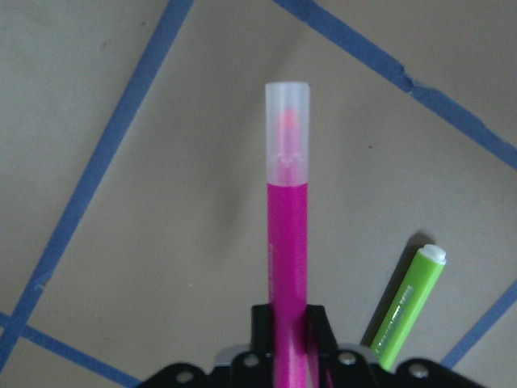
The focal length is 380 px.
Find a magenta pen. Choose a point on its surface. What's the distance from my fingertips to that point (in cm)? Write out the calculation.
Where the fingertips would meet: at (287, 329), depth ≈ 16.0 cm
Magenta pen: at (286, 97), depth ≈ 12.8 cm
Forward = object depth - fingertip depth = 12.8 - 16.0 = -3.2 cm
Right of the fingertips ≈ -0.3 cm
Down from the fingertips ≈ -9.1 cm
Total distance = √(forward² + right² + down²) = √((-3.2)² + (-0.3)² + (-9.1)²) = 9.7 cm
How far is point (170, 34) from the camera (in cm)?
18.0
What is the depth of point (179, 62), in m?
0.184
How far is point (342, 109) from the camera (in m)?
0.190
